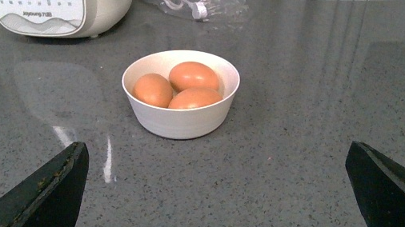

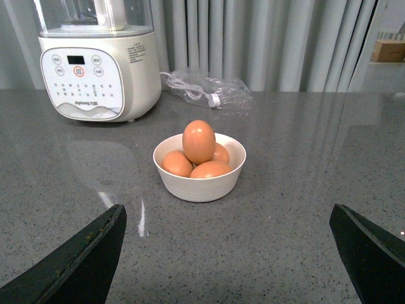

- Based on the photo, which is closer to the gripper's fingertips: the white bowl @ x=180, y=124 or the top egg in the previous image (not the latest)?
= white bowl
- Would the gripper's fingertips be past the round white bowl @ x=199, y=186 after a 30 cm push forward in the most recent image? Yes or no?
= Yes.
